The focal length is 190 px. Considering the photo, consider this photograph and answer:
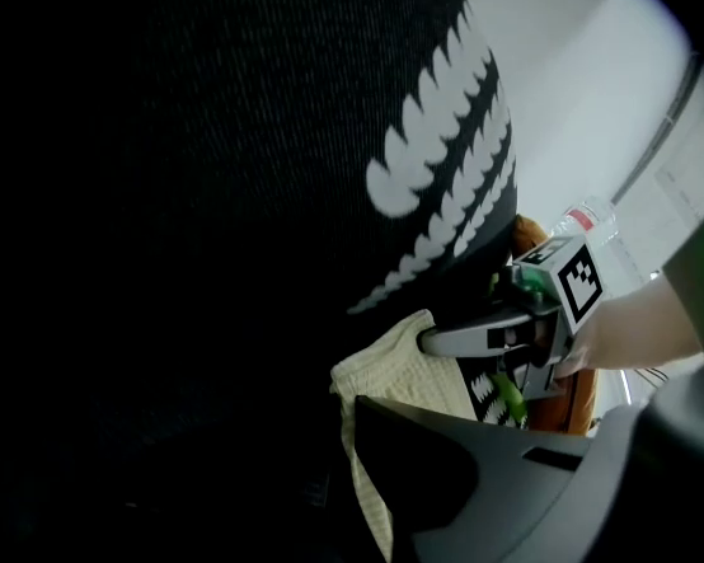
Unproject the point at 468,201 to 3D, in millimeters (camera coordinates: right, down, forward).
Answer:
(102, -72, 151)

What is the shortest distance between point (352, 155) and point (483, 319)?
0.519 ft

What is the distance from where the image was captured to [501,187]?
6.75 inches

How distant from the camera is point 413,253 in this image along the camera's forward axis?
0.512 feet

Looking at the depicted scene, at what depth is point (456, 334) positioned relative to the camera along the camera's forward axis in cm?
14.8

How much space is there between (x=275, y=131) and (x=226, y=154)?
1.9 centimetres

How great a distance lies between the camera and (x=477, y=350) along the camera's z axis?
145mm

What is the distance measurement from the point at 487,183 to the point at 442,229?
6.8 cm

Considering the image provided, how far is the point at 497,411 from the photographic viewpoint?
0.275 m

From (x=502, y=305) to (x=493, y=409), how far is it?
0.935ft

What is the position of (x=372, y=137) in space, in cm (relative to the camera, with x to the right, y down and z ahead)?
(1.0, -6.5, 7.7)

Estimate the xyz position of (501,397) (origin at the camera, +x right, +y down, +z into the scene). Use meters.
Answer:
(0.305, 0.226, 0.290)

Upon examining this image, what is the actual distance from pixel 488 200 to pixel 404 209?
127mm

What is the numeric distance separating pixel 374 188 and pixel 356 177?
1.3 centimetres

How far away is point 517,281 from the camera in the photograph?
0.166 metres

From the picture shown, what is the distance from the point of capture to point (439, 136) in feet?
0.307

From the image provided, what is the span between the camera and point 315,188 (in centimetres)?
8.1

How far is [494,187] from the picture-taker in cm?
16.3
